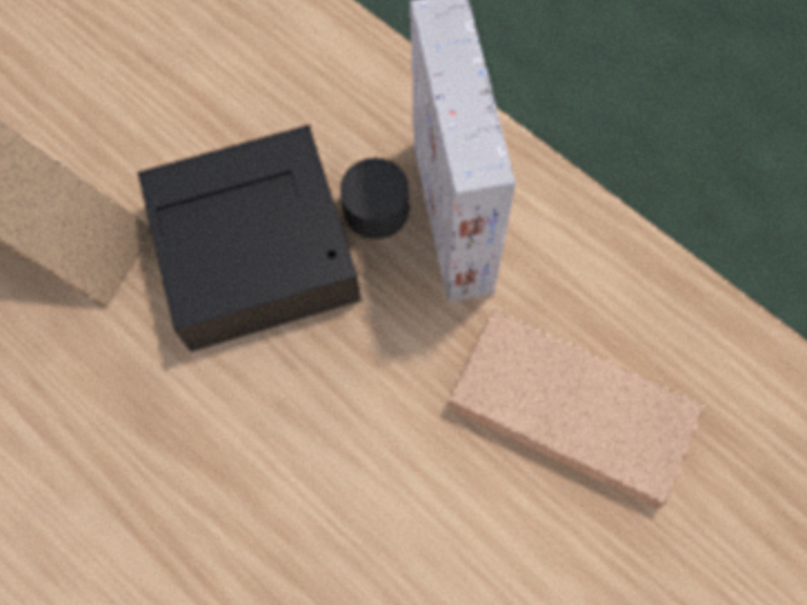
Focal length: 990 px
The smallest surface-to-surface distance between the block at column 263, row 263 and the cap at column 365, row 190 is 0.005m.
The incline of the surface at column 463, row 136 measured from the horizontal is 0 deg.
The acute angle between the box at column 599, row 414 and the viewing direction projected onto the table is 60 deg.
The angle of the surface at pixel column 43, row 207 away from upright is 42 deg.
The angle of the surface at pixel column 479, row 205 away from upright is 0 deg.
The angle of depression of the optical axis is 70 deg.
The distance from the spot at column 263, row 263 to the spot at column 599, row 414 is 0.207m.
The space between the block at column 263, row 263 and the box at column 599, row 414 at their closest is 0.076m.
